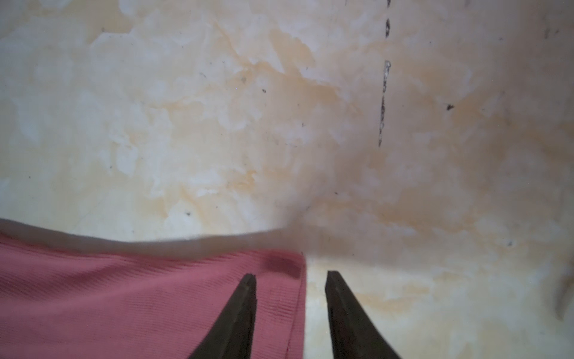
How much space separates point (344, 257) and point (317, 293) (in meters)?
0.03

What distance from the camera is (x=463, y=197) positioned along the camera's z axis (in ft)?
0.36

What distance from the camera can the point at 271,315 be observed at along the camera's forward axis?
122 millimetres

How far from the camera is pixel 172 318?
5.04 inches

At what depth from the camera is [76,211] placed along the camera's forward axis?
4.97 inches

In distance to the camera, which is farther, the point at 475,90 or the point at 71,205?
the point at 71,205

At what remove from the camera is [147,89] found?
11.7cm

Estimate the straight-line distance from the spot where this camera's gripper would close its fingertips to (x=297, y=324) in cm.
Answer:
4.5

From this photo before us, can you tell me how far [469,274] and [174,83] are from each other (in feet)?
0.65

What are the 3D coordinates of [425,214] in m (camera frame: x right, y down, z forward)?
(0.075, 0.021, 0.112)

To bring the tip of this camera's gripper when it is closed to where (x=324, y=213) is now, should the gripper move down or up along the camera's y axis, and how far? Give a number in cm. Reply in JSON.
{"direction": "up", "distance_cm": 3.0}

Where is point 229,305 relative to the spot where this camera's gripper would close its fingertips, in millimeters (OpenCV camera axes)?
(-21, -6, -21)

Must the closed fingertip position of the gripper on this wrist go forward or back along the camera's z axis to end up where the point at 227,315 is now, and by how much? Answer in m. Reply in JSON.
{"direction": "back", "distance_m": 0.026}

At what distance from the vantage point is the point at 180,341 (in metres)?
0.13

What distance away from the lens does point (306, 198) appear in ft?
0.38

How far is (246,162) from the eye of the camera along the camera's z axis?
0.12 meters

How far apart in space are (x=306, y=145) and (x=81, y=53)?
141 millimetres

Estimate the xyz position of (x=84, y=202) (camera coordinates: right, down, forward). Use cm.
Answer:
(-12.9, 1.6, 12.5)

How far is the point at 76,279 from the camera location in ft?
0.41

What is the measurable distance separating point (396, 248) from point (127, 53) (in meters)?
0.19

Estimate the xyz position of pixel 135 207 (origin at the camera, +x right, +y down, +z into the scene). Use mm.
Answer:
(-95, 19, 123)

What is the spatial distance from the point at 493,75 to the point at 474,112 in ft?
0.06

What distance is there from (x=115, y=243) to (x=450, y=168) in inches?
7.98
